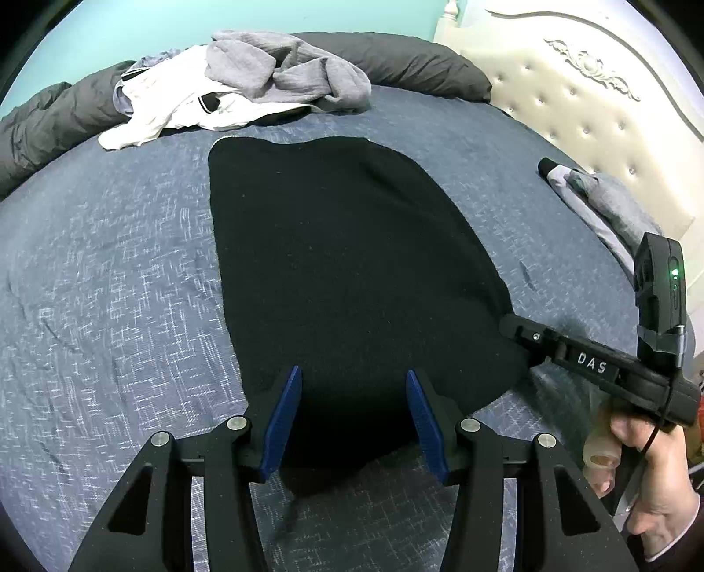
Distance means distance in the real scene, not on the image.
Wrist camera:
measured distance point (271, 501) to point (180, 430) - 7.1 centimetres
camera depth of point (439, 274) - 19.9 centimetres
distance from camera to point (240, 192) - 21.6 centimetres
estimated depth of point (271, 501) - 11.9 centimetres
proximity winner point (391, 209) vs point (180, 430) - Point (180, 430)
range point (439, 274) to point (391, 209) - 7.2 centimetres
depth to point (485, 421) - 16.9 centimetres
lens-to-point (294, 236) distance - 19.6 centimetres
